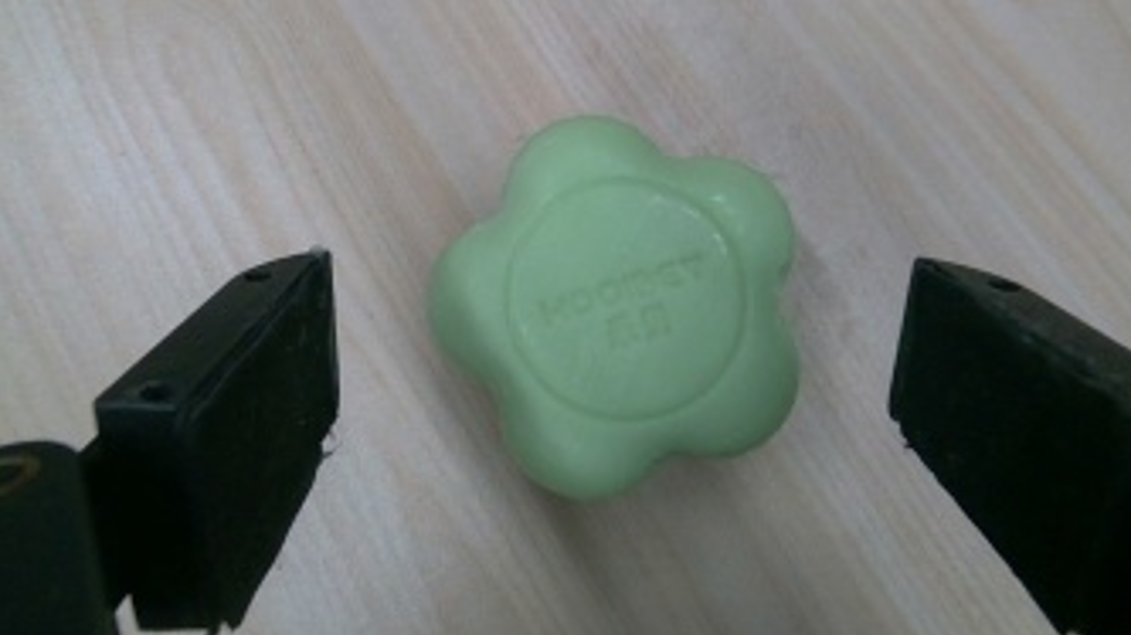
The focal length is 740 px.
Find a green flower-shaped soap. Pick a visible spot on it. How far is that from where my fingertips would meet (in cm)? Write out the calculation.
Where the fingertips would meet: pixel (600, 280), depth ≈ 11.2 cm
Green flower-shaped soap: pixel (606, 290), depth ≈ 11.9 cm
Forward = object depth − fingertip depth = 11.9 − 11.2 = 0.7 cm
Right of the fingertips ≈ 0.1 cm
Down from the fingertips ≈ 0.2 cm
Straight-line distance = √(forward² + right² + down²) = √(0.7² + 0.1² + 0.2²) = 0.7 cm
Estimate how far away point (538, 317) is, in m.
0.118
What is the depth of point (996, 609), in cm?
14.8
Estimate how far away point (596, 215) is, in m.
0.121
